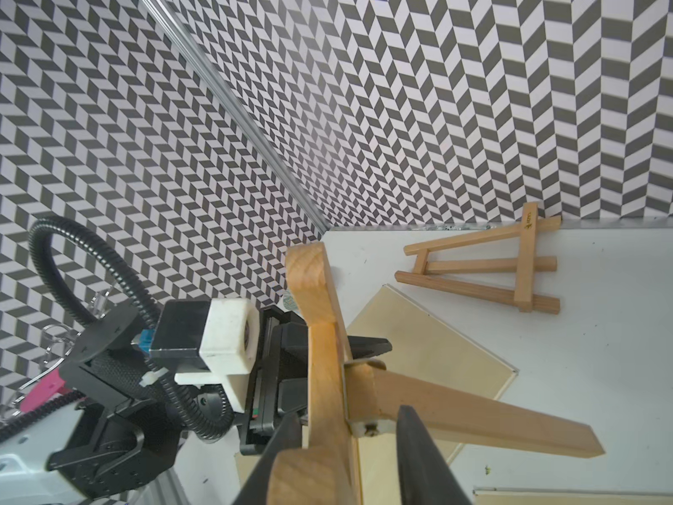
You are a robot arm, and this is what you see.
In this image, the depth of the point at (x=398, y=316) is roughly 0.532 m.
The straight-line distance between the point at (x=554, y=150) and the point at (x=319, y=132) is 0.414 m.
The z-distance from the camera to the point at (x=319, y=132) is 0.625 m.
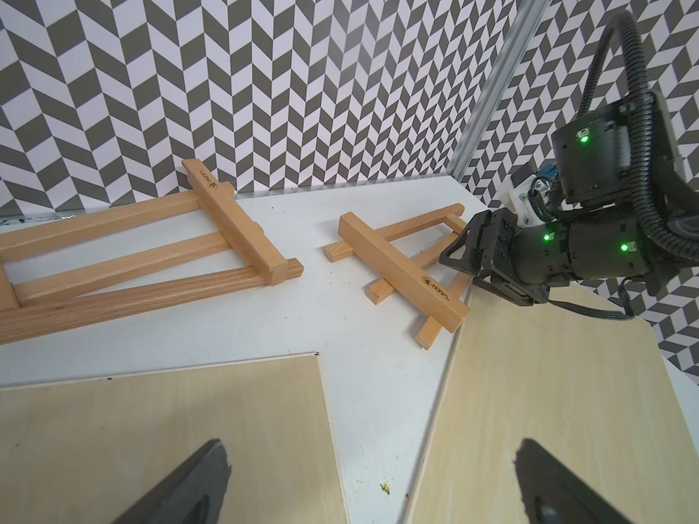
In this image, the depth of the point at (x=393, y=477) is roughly 0.233 m.
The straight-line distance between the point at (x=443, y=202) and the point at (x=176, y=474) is 0.602 m.
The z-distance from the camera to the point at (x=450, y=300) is 0.324 m.
